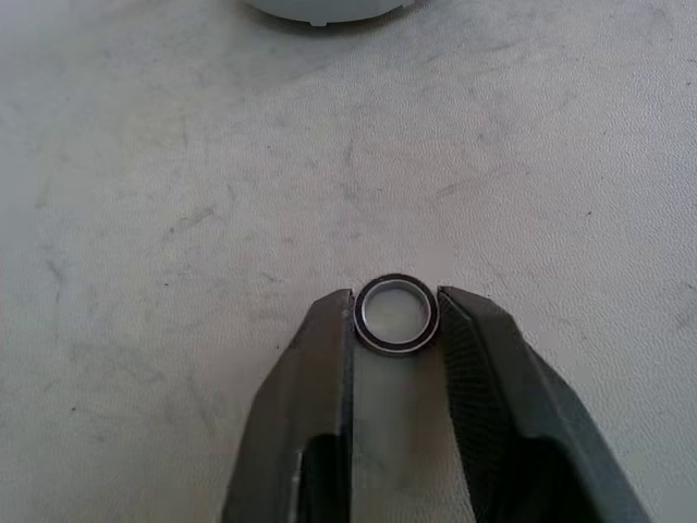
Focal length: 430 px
Operator: Quick one: depth of the spot at pixel (x=68, y=264)?
Robot: Approximately 4.6 inches.
Operator: Quick one: the spot at pixel (x=314, y=163) nearer the lens than the spot at pixel (x=365, y=496)? Answer yes or no.
Robot: No.
Operator: Does the camera see the spot at pixel (x=334, y=214) from a shorter distance than the spot at pixel (x=171, y=418)? Answer yes or no.
Robot: No.
Operator: How far would I have to move to get from the spot at pixel (x=171, y=418) to the spot at pixel (x=375, y=314) in a straight line?
Robot: Approximately 2.0 inches.
Operator: What is the direct line distance between the spot at pixel (x=365, y=496) and the spot at pixel (x=254, y=357)?
Robot: Approximately 1.5 inches.
